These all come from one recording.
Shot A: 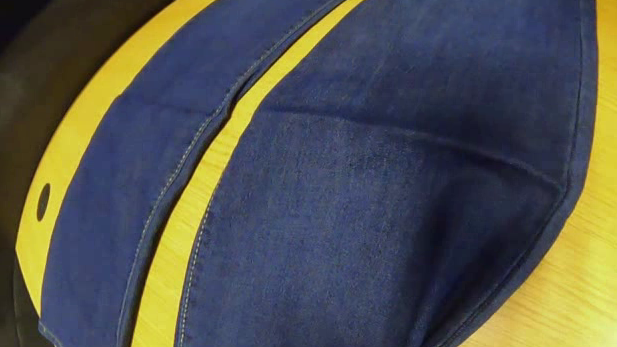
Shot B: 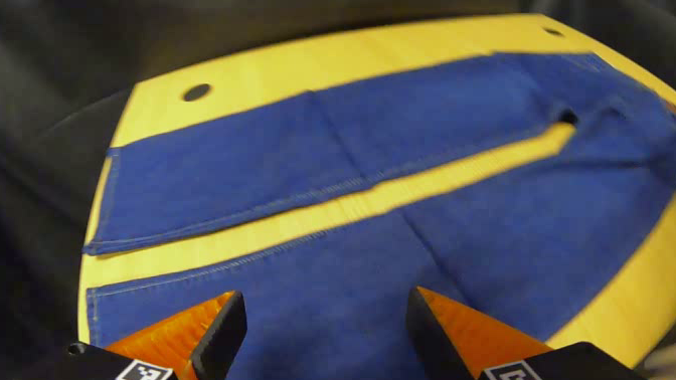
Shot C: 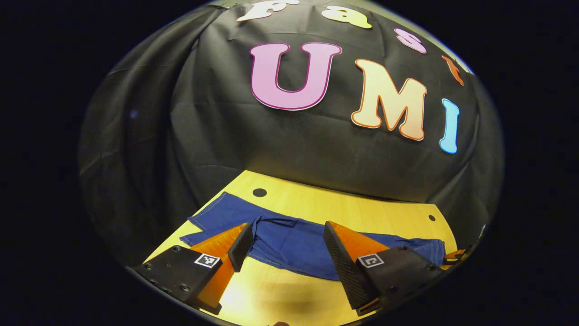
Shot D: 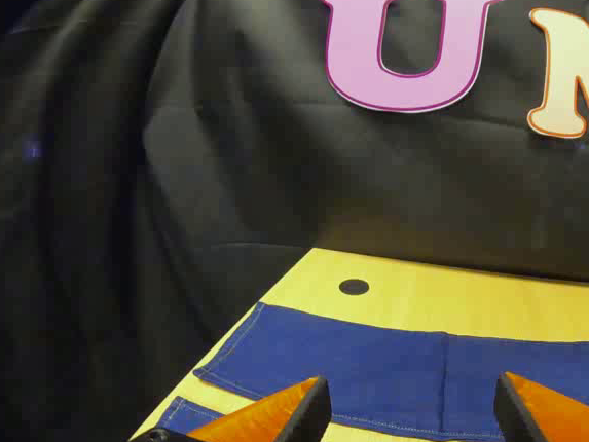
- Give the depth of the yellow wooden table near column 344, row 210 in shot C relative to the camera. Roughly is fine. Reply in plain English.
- The scene depth at the yellow wooden table near column 344, row 210 in shot C is 496 millimetres.
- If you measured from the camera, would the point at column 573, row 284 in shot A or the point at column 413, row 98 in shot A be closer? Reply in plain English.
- Between the point at column 573, row 284 in shot A and the point at column 413, row 98 in shot A, the one closer to the camera is the point at column 573, row 284 in shot A.
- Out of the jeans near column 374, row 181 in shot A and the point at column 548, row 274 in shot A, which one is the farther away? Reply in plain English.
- Between the jeans near column 374, row 181 in shot A and the point at column 548, row 274 in shot A, the more distant from the lens is the jeans near column 374, row 181 in shot A.
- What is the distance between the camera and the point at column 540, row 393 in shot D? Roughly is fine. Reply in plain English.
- The z-distance from the camera to the point at column 540, row 393 in shot D is 83 millimetres.
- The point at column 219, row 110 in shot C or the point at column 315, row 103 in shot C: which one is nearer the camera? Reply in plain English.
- In the comparison between the point at column 219, row 110 in shot C and the point at column 315, row 103 in shot C, the closer to the camera is the point at column 315, row 103 in shot C.
